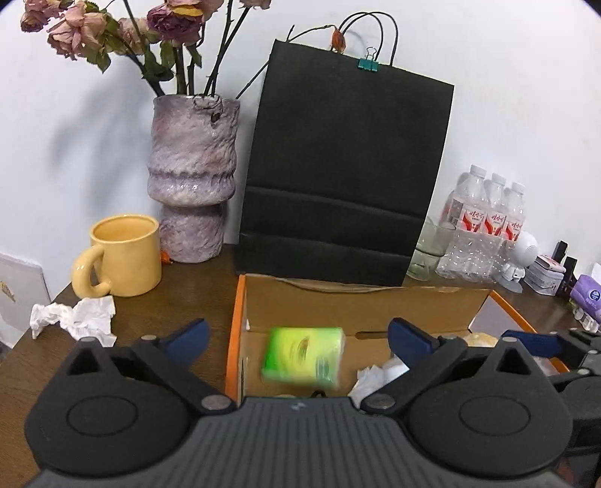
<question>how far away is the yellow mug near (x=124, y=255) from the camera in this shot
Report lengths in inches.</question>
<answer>around 11.0 in</answer>
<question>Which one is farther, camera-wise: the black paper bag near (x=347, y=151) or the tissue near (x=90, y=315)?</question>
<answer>the black paper bag</answer>
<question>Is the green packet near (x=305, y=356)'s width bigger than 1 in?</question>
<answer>yes</answer>
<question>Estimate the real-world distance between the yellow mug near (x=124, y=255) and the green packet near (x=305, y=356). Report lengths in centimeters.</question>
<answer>around 23.0 cm</answer>
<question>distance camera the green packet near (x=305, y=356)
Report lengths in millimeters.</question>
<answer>around 248 mm</answer>
